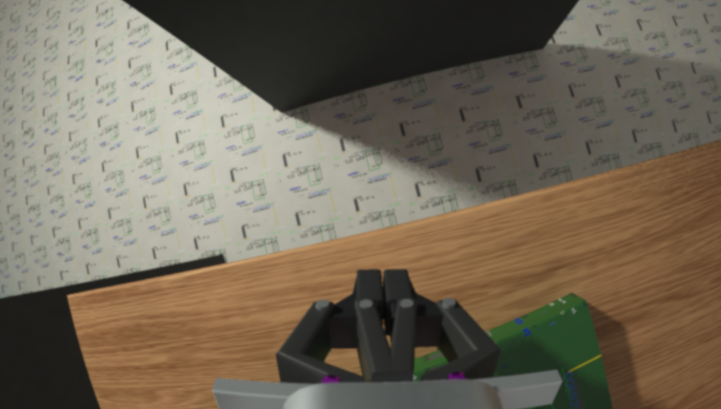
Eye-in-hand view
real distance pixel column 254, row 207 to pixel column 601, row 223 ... 96.1 centimeters
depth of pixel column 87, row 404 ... 46.6 centimeters
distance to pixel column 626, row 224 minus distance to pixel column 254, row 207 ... -86.4 centimeters
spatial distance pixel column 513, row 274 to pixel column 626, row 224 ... 7.7 centimeters
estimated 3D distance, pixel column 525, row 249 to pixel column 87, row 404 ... 64.2 centimeters
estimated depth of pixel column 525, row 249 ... 20.8 centimeters
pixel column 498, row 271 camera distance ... 21.0 centimeters
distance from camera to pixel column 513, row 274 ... 20.9 centimeters
